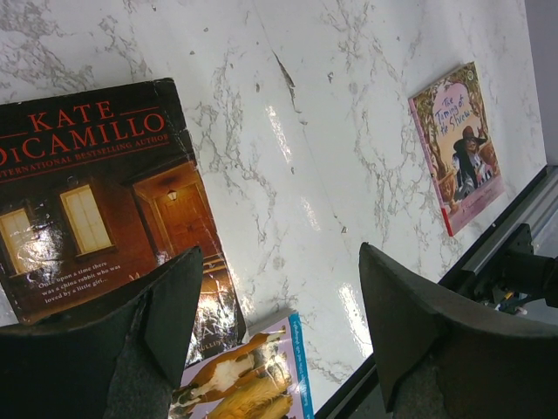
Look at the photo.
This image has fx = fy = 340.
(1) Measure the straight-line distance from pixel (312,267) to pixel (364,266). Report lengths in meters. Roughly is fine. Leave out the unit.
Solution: 0.20
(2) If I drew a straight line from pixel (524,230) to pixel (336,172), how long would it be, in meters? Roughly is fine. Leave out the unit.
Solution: 0.43
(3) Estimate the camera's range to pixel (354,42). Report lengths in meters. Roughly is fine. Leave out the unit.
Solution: 0.35
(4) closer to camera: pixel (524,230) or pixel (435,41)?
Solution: pixel (435,41)
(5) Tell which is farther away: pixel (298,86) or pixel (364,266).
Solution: pixel (298,86)
